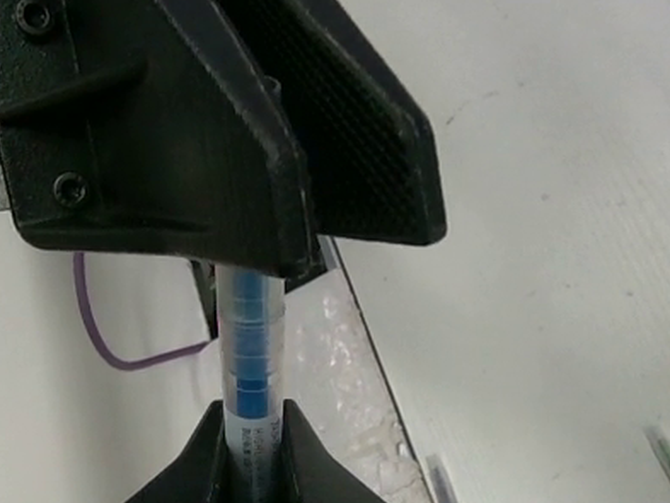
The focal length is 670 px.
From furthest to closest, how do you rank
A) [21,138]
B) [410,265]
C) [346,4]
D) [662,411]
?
[346,4], [410,265], [662,411], [21,138]

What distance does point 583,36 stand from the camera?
50.7cm

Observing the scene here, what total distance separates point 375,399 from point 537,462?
4.38 inches

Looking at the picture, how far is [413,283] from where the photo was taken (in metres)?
0.490

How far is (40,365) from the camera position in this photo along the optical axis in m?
0.601

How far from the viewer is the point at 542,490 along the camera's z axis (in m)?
0.410

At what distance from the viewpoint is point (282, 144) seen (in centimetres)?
7.3

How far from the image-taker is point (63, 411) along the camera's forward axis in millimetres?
572

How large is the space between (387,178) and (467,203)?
42.7cm

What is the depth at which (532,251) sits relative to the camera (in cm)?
46.6

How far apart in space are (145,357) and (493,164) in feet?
1.044

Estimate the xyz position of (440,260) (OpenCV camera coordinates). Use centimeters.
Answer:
(7.4, 0.7, 48.8)

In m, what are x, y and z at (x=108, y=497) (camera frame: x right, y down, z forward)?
(-0.187, 0.203, 0.523)

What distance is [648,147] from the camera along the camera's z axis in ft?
1.513

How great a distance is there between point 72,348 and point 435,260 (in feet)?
1.110

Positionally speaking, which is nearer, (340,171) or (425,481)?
(340,171)

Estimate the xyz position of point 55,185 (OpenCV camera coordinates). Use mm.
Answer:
(-50, -12, 118)

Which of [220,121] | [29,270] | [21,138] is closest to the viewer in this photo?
[220,121]

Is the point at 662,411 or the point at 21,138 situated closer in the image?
the point at 21,138

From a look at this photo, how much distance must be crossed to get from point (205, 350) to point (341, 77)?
477mm

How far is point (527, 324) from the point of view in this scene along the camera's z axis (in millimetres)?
449

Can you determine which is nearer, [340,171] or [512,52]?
[340,171]

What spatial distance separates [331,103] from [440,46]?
49.4 cm
